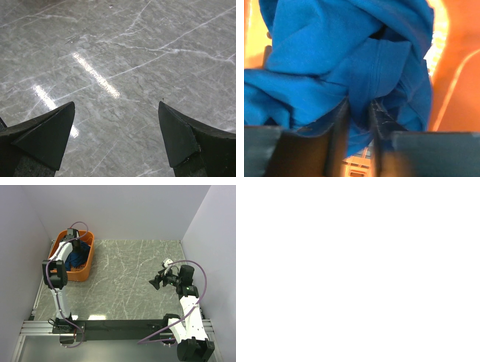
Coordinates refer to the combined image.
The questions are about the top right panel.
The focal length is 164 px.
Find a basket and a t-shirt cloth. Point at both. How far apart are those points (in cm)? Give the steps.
Basket: pixel (467, 42), depth: about 17.1 cm
T-shirt cloth: pixel (338, 42), depth: about 12.1 cm
Gap across the image: about 12.8 cm
Depth gap = 17.1 - 12.1 = 5.0 cm
Distance = sqrt(gap across the image^2 + depth gap^2) = sqrt(12.8^2 + 5.0^2) = 13.7 cm
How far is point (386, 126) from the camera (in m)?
0.08
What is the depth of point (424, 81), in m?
0.17
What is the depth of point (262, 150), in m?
0.03
